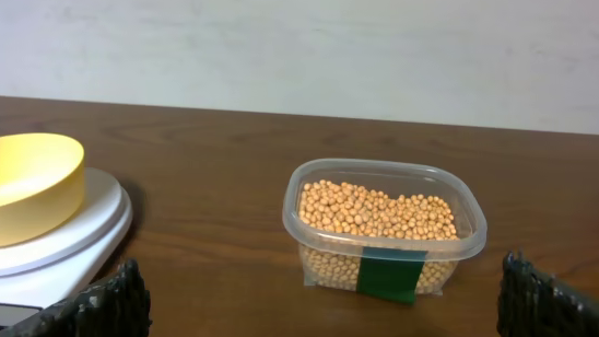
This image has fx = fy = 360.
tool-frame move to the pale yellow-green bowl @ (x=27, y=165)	left 272 mm; down 62 mm; forward 227 mm
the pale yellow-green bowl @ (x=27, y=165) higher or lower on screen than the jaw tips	higher
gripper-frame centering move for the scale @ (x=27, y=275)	left 223 mm; down 114 mm
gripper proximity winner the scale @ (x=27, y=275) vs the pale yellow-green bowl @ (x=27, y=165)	the scale
